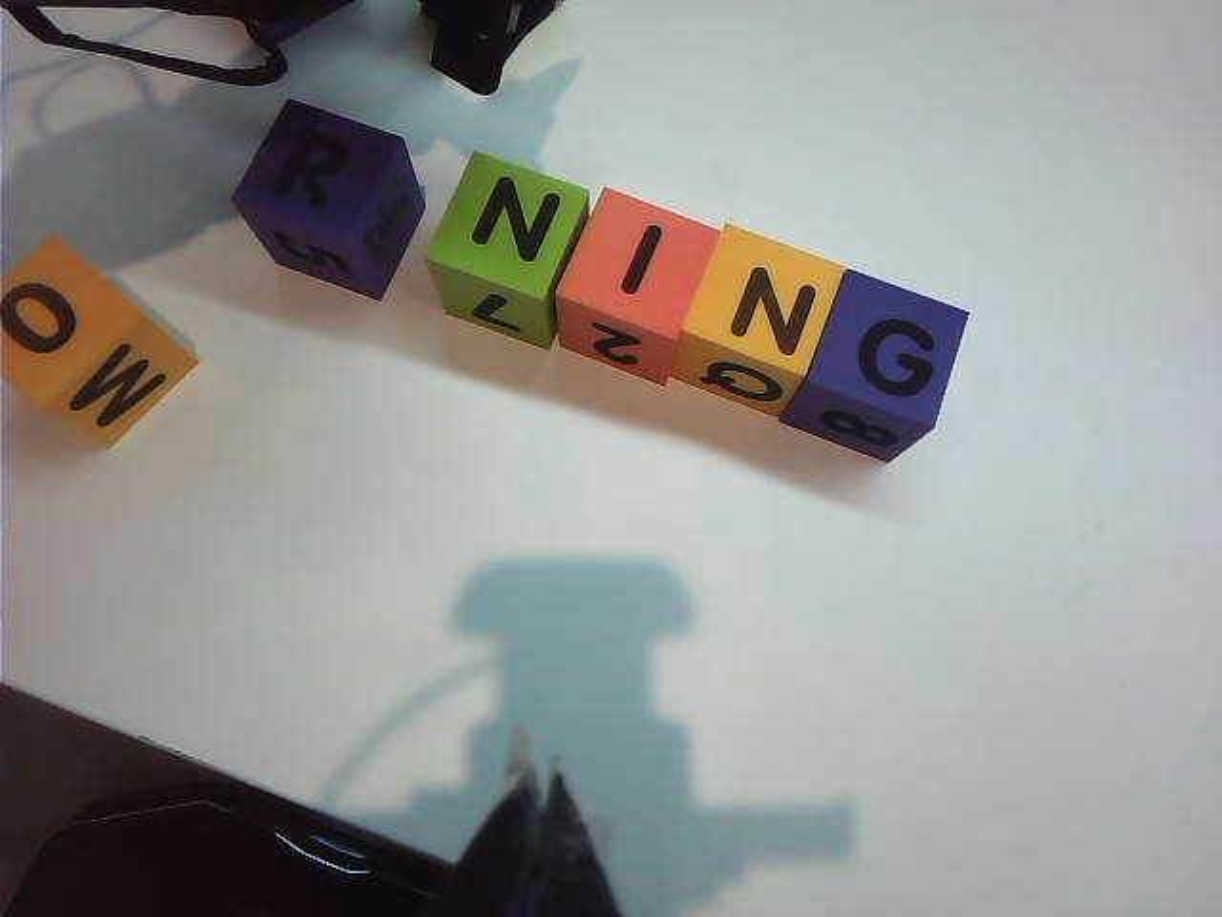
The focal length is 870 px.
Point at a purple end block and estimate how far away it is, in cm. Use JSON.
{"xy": [329, 195], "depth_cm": 34.1}
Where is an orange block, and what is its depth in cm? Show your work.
Pixel: (634, 272)
Edge pixels: (602, 360), (658, 208)
Span in pixels = √((658 − 602)² + (360 − 208)²) = 162 px
True span ≈ 6.7 cm
Depth = focal length × true span / span in pixels = 870 × 6.7 / 162 = 36.0 cm
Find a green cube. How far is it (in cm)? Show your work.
Pixel: (510, 224)
Edge pixels: (480, 323), (534, 170)
Span in pixels = √((534 − 480)² + (323 − 170)²) = 162 px
True span ≈ 6.8 cm
Depth = focal length × true span / span in pixels = 870 × 6.8 / 162 = 36.5 cm
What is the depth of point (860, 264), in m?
0.40
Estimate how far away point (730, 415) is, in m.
0.38
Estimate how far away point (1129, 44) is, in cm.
44.2
